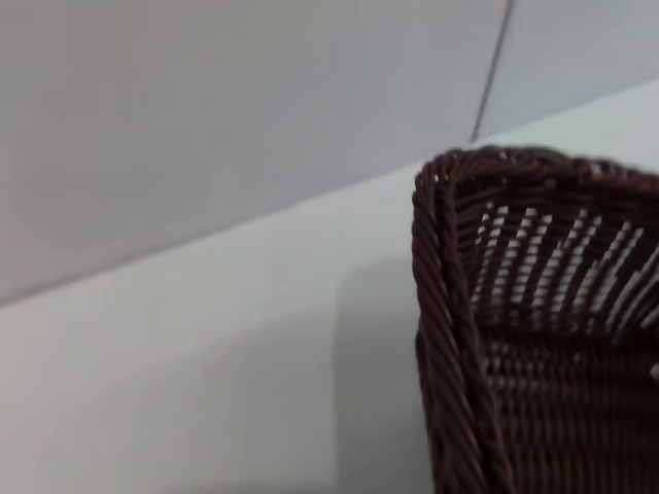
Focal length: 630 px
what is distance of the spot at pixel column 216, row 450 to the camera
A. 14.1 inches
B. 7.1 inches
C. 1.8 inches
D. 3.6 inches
A. 14.1 inches

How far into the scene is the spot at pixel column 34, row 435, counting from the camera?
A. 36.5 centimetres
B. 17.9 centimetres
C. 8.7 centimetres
A. 36.5 centimetres

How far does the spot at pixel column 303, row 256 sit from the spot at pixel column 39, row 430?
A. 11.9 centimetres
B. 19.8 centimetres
B. 19.8 centimetres

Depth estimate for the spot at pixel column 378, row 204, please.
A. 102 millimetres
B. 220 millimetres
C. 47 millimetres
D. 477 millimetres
D. 477 millimetres

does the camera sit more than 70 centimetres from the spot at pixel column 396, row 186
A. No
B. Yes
A. No

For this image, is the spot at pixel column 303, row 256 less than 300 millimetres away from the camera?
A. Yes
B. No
B. No

